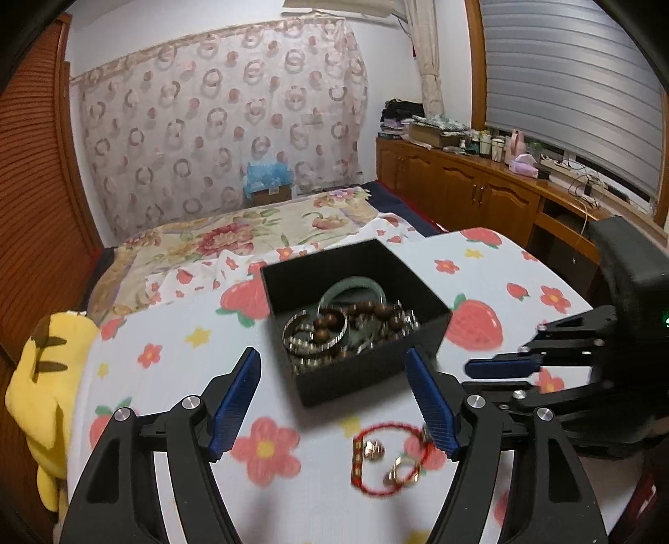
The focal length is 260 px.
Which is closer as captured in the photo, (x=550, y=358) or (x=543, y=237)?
(x=550, y=358)

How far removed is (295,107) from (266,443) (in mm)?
2094

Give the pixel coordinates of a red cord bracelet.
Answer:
(390, 460)

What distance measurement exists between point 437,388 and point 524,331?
0.23 metres

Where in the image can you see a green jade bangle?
(353, 283)

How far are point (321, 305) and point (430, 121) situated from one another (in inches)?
68.19

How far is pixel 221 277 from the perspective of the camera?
2.307 feet

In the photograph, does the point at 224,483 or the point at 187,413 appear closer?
the point at 187,413

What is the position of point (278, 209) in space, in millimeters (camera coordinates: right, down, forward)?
(-280, -375, 1231)

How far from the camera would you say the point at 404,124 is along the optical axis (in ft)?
5.50

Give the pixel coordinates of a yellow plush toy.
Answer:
[42,377]

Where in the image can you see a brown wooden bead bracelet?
(368,313)

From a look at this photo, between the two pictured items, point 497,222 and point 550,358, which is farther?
point 497,222

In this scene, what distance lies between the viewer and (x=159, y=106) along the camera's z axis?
1184mm

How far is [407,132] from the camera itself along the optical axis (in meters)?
1.68

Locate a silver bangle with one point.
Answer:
(313, 335)

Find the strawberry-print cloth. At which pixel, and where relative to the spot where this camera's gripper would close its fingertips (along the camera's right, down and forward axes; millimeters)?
[175, 359], offset (-165, 43, 93)

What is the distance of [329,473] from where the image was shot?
0.14 meters

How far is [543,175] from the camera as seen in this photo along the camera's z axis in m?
1.04

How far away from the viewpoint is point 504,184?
1.06m

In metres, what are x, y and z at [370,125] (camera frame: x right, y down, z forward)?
(0.311, -1.379, 1.912)

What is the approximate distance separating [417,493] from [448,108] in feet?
7.57

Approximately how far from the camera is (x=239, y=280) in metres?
0.76
